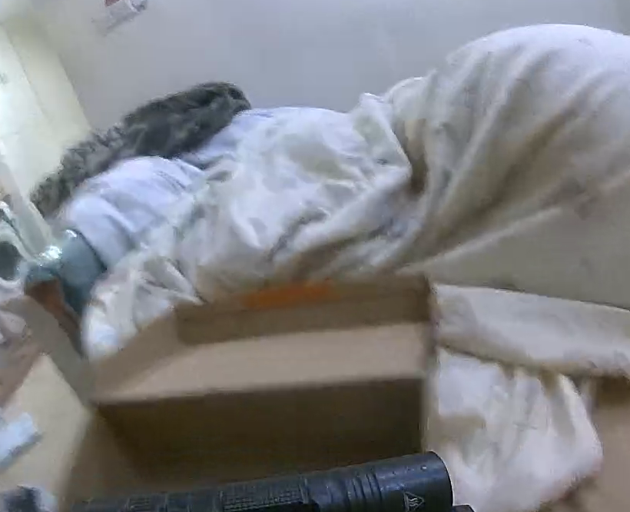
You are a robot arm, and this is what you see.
Is the spot at pixel (136, 407) further back in the scene than the spot at pixel (11, 80)?
Answer: No.
Estimate depth: the spot at pixel (178, 259).
Answer: 0.568 m.
depth of the spot at pixel (547, 424)
Answer: 0.332 m.
